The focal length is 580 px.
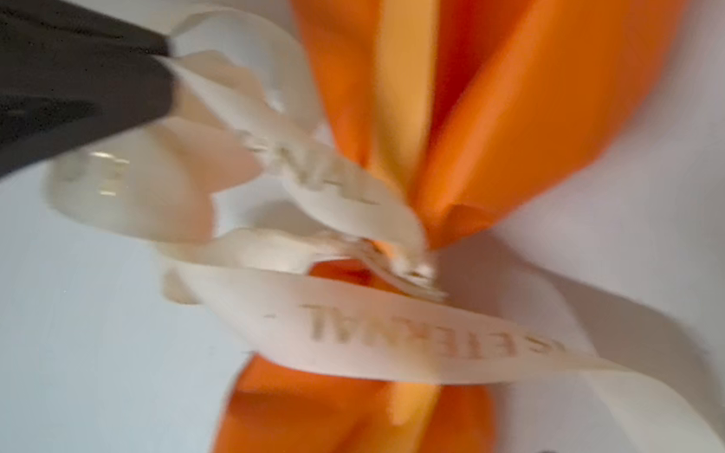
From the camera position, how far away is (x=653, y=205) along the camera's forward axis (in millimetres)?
181

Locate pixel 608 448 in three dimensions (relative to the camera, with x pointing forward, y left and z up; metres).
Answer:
(0.183, -0.080, -0.067)

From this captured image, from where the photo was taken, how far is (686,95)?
0.179 meters

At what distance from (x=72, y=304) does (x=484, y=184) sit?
22.5 centimetres

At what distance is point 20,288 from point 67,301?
33mm

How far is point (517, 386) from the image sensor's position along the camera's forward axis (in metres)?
0.200

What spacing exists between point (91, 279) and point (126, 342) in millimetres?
36

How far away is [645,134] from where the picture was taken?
0.606 ft

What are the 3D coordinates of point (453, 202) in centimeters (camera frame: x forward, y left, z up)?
(16.0, -2.6, 0.7)

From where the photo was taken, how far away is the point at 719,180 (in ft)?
0.563

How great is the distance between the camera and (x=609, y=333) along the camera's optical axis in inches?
7.32

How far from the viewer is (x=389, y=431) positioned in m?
0.162

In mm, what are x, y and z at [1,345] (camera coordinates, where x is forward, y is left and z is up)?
(329, 162, -49)

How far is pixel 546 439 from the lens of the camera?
0.194 meters

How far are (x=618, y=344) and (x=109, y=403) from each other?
218mm

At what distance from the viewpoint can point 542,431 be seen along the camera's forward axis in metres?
0.194
